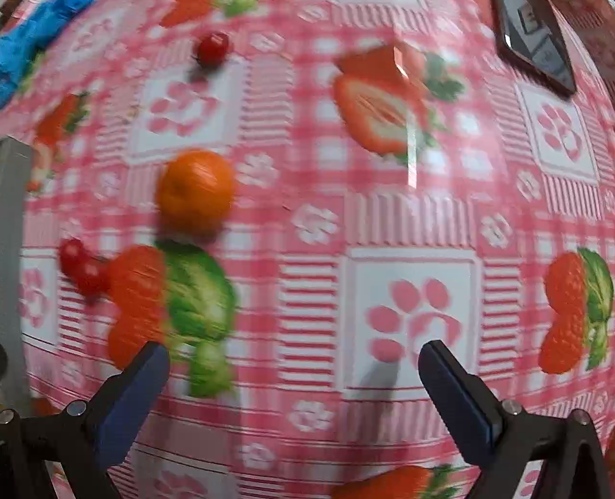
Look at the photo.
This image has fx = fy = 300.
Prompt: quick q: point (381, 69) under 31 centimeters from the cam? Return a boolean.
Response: true

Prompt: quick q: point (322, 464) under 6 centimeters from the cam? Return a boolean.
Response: false

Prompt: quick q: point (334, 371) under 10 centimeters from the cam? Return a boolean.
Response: false

